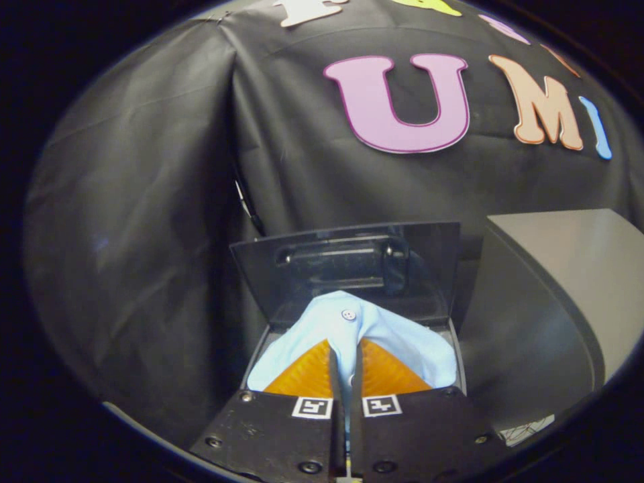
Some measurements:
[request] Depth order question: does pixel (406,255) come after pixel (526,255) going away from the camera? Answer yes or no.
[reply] Yes
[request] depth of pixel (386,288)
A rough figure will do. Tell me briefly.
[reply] 308 millimeters or so.
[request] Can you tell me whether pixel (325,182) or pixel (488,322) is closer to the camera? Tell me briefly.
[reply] Pixel (488,322), it seems.
